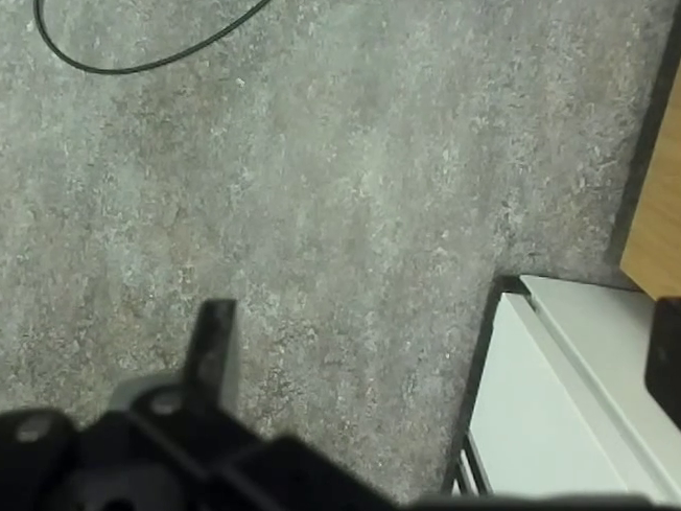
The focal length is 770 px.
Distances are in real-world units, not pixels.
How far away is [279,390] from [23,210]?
25.49 inches

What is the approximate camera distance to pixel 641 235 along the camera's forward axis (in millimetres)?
1350

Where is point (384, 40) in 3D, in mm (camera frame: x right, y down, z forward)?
(80, -392, 1387)

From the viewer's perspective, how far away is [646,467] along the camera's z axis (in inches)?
36.77

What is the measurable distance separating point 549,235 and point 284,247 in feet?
1.71

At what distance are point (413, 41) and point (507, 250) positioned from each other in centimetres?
45.1

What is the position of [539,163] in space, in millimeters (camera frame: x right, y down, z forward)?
(375, -175, 1473)

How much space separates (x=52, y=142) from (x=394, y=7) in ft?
2.29

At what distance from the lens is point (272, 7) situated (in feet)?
4.48

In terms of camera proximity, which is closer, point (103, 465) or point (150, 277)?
point (103, 465)

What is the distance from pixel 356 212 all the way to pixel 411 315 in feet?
0.81

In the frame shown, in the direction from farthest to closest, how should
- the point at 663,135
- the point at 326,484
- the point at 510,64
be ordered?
the point at 510,64, the point at 663,135, the point at 326,484

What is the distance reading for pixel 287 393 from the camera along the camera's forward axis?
1649mm

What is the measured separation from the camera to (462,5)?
4.483 ft

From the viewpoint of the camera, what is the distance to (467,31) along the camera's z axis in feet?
4.54

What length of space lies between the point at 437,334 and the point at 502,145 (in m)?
0.41

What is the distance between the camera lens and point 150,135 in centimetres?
144.5

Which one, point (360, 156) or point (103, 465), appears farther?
point (360, 156)

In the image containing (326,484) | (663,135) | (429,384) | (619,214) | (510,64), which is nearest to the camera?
(326,484)

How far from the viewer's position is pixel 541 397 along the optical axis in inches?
46.68

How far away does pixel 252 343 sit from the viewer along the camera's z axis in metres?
1.60

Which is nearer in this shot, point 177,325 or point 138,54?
point 138,54

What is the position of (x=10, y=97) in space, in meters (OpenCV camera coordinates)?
(-0.631, -0.302, 1.417)
